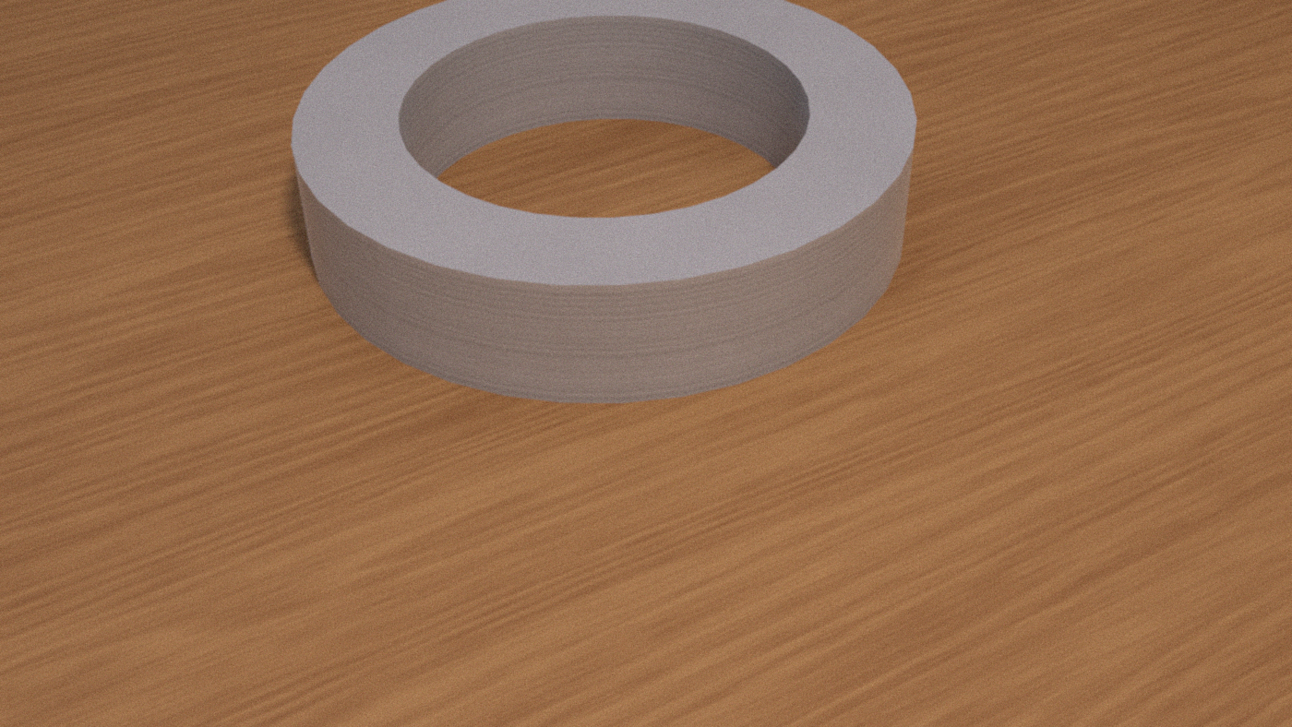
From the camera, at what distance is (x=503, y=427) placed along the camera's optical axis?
245 mm

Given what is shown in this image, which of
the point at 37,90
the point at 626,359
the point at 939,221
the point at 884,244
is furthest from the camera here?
the point at 37,90

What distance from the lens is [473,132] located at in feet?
1.022

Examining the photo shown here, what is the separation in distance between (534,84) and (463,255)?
8.4 cm

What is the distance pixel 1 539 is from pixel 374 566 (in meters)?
0.057

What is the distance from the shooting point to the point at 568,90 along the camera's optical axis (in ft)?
1.045

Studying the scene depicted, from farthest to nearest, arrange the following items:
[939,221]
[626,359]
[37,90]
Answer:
[37,90], [939,221], [626,359]

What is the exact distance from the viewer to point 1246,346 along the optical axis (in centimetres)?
25.9

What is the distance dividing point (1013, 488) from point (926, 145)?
104 mm

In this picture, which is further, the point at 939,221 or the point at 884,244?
the point at 939,221

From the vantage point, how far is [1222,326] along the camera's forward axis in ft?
0.865

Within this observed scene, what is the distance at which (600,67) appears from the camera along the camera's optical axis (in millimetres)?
316

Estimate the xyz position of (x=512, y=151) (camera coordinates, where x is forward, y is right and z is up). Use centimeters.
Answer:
(31.3, -2.8, 4.4)

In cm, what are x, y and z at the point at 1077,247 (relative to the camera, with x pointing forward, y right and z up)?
(28.3, 8.1, 2.2)

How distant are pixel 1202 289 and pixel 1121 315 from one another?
18 mm

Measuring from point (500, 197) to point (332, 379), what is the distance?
62 mm

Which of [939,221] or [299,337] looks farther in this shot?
[939,221]

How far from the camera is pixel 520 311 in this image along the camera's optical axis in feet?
0.785

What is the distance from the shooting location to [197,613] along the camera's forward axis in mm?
214

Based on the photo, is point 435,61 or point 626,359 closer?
point 626,359

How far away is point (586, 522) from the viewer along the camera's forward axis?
0.746 ft

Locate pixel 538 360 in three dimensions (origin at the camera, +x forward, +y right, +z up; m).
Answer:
(0.245, -0.017, 0.001)

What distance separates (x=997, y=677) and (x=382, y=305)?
11.7cm
